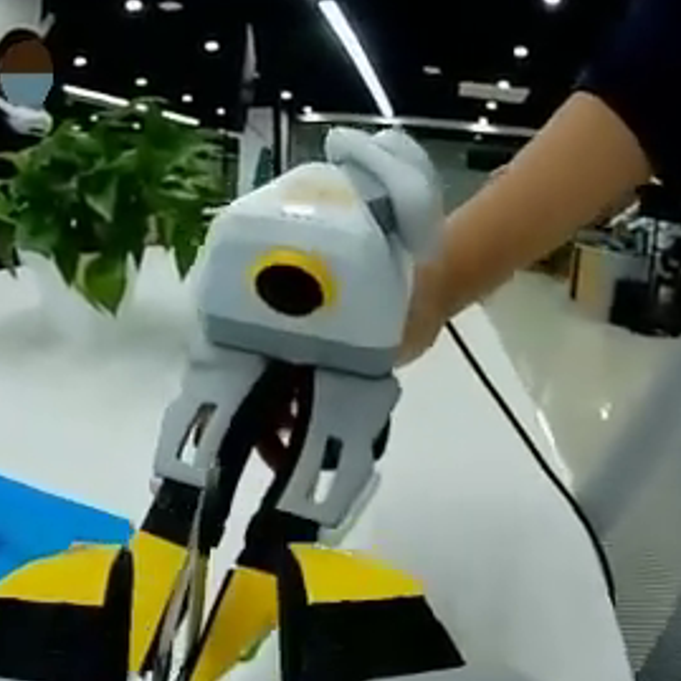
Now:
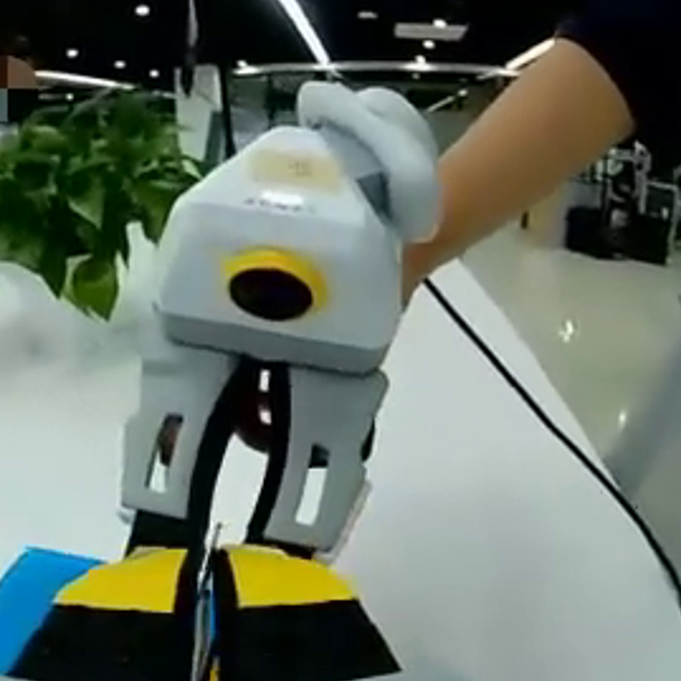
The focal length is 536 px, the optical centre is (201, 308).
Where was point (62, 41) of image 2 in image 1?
[131, 69]
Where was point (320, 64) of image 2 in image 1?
[384, 117]
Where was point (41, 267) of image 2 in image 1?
[55, 254]
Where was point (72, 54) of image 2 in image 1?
[141, 83]
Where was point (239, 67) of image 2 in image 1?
[304, 113]
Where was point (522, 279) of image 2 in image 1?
[565, 350]
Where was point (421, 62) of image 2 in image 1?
[483, 123]
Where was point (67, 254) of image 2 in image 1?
[81, 249]
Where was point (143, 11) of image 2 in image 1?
[211, 47]
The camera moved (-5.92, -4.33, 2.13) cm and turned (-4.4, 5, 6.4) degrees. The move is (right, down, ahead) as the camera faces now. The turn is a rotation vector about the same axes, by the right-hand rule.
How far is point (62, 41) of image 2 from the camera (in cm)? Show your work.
Match in image 1: (131, 69)
Lens distortion: too large to triangulate
Depth ≈ 483.3 cm
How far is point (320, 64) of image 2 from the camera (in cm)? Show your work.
Match in image 1: (384, 117)
Lens distortion: too large to triangulate
Depth ≈ 526.1 cm
